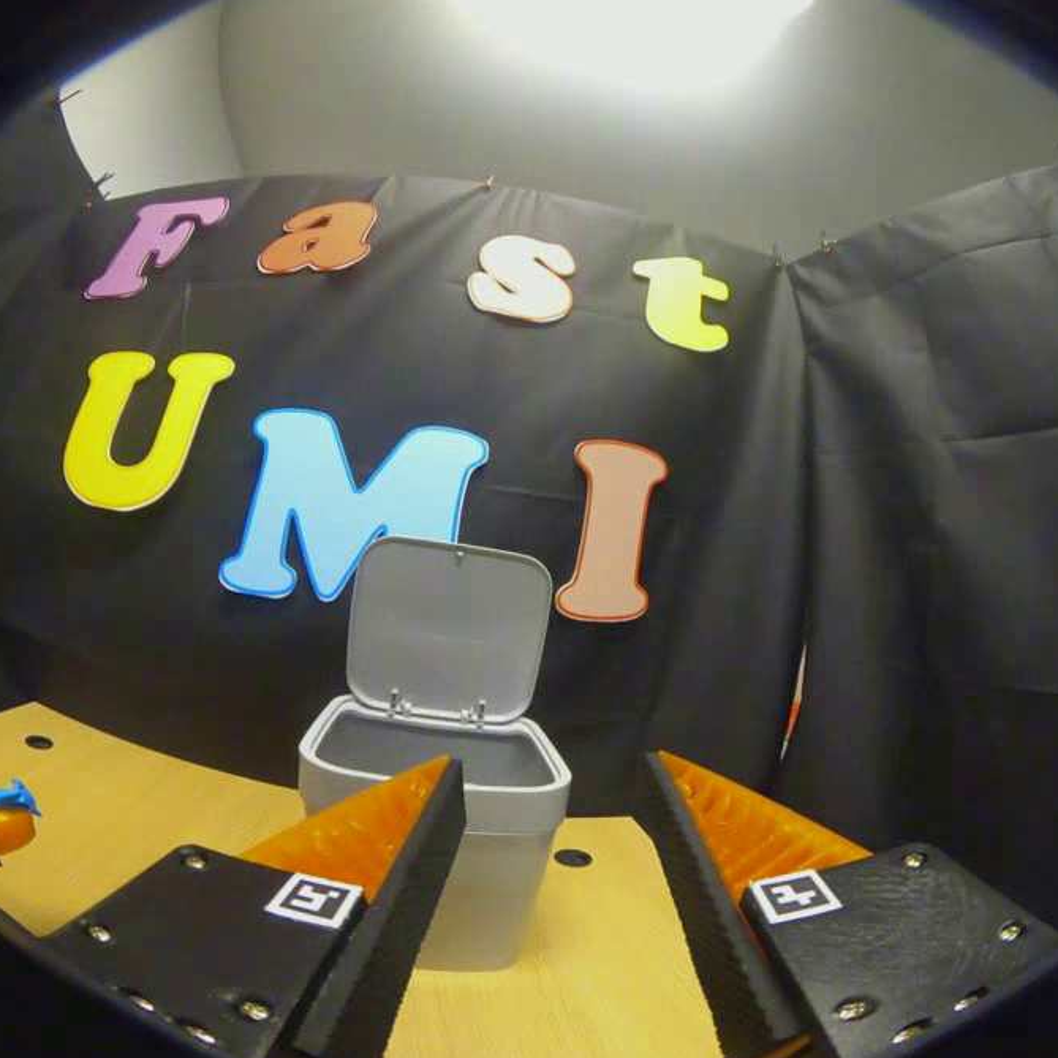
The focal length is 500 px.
**Question:** Compared to 100 millimeters, is the lid wider?
**Answer:** yes

